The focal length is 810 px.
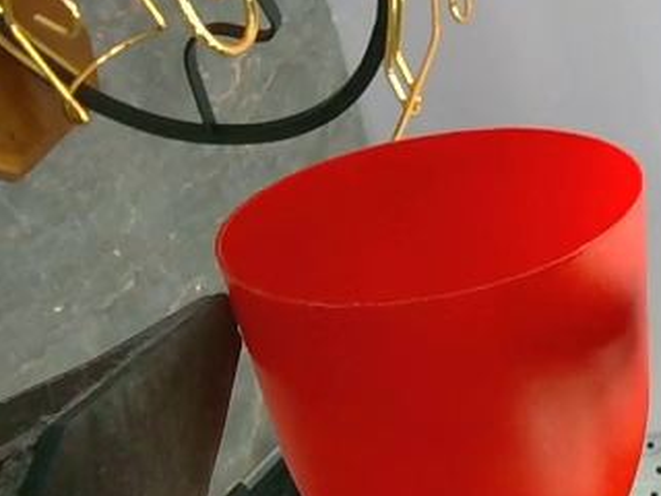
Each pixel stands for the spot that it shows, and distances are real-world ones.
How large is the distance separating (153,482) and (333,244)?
0.213 ft

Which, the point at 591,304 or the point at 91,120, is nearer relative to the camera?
the point at 591,304

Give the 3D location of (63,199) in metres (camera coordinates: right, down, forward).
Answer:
(-0.169, -0.032, 0.552)

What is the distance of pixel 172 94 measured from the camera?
0.64 metres

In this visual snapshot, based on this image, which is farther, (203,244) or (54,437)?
(203,244)

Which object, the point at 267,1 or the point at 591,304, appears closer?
the point at 591,304

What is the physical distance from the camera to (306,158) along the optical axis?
30.62 inches

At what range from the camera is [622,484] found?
151 millimetres

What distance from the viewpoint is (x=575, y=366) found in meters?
0.13

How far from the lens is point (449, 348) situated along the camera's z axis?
122mm

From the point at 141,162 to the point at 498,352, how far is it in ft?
1.70

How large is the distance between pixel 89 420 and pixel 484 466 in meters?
0.06

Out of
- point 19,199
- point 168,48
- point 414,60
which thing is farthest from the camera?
point 414,60

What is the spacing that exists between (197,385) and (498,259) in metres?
0.07

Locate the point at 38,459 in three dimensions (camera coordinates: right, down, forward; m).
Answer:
(-0.029, 0.021, 0.090)

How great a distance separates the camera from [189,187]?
0.65 meters

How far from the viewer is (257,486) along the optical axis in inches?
26.18

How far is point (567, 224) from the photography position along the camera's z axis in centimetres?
15.9

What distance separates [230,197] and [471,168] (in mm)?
521

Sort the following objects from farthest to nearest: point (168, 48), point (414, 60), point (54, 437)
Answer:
point (414, 60), point (168, 48), point (54, 437)

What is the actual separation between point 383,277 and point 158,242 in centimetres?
46.3

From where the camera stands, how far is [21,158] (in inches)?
20.24

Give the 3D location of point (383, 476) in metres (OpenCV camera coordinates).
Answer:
(0.009, 0.038, 0.138)
